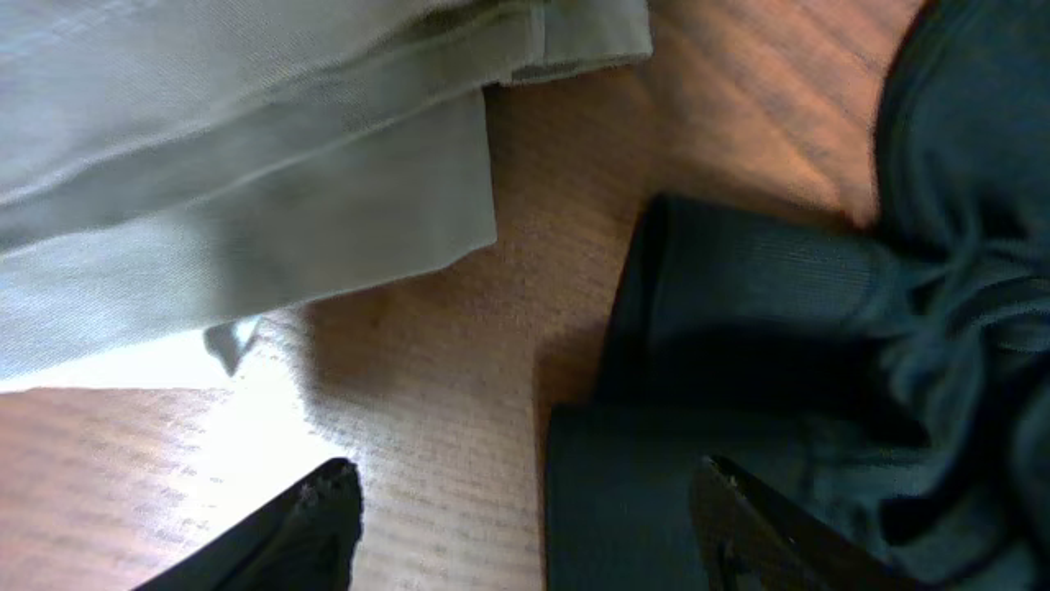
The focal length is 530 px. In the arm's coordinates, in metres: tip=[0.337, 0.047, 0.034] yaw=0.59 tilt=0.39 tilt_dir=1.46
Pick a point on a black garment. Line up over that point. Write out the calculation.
Black garment: pixel (870, 337)
Going straight down, the gripper lands at: (478, 395)
Offset right in the picture: about 0.105 m
Offset up in the picture: about 0.015 m
Picture right, in the arm's axes = (cos(yaw), sin(yaw)) = (cos(0.59), sin(0.59)) = (0.831, 0.556)
Picture up, in the arm's axes = (-sin(yaw), cos(yaw)) = (-0.556, 0.831)
Move = offset right * picture right + offset up * picture up = 0.105 * (0.831, 0.556) + 0.015 * (-0.556, 0.831) = (0.079, 0.071) m
Target = tip + move = (0.337, 0.047) + (0.079, 0.071) = (0.416, 0.118) m
Distance to move = sqrt(0.079^2 + 0.071^2) = 0.106 m
Lined up before moving (within 0.02 m)? 0.106 >= 0.02, so no
